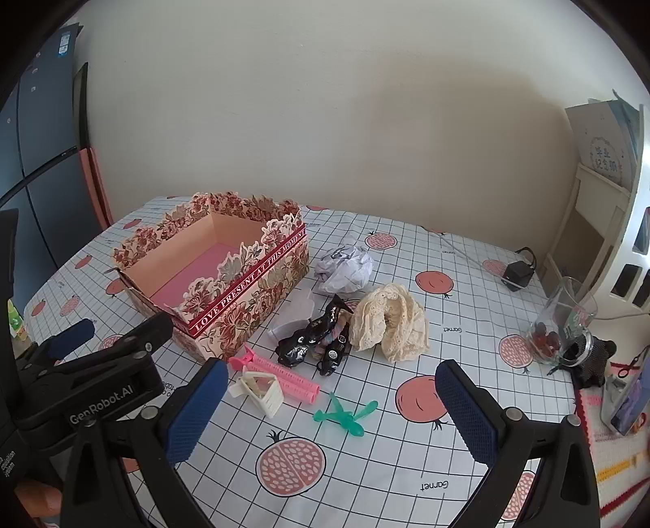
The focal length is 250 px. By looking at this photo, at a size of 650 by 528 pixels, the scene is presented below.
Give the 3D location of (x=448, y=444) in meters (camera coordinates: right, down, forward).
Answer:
(0.126, 0.167, 0.204)

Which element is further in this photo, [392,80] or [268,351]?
[392,80]

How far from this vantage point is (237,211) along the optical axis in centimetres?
40.4

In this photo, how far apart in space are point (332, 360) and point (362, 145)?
51.0 cm

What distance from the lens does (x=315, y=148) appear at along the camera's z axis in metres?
0.575

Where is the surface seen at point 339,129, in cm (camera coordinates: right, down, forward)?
(2.4, -38.4, 52.5)

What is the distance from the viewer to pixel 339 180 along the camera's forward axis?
0.613 metres

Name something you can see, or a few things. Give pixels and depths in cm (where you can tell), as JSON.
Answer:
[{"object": "tilted glass", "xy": [563, 321]}, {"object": "green dragonfly-shaped clip", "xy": [345, 416], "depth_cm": 23.2}]

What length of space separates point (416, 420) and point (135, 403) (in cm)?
25.3

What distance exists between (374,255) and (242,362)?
0.992 feet

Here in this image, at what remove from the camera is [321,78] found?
1.467 ft

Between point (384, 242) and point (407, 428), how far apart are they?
36.0 cm

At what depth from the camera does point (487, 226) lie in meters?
0.536

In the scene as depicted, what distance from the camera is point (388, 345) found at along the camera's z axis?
0.265m

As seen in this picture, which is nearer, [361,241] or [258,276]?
[258,276]

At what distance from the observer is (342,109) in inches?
19.20

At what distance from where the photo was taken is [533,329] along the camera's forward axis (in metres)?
0.287

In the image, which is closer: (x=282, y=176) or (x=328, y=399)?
(x=328, y=399)
